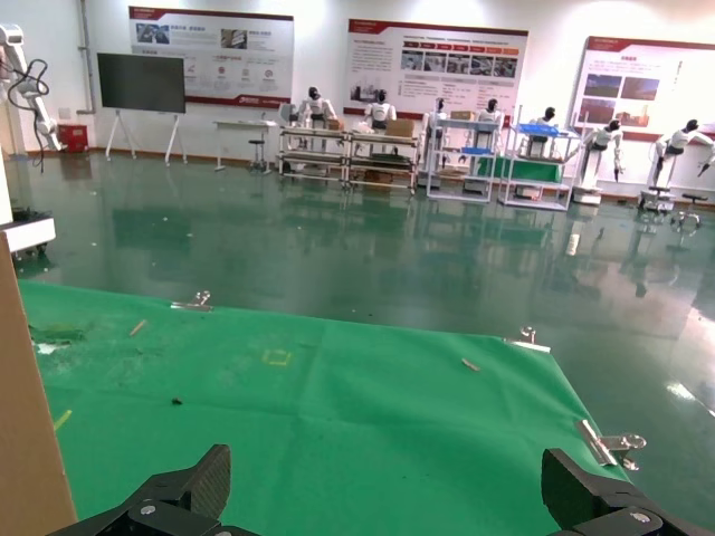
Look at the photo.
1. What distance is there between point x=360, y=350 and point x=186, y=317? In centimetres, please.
Estimated: 30.7 centimeters.
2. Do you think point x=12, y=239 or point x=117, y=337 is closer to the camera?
Should be point x=117, y=337.
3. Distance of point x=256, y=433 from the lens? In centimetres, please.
About 50.1 centimeters from the camera.
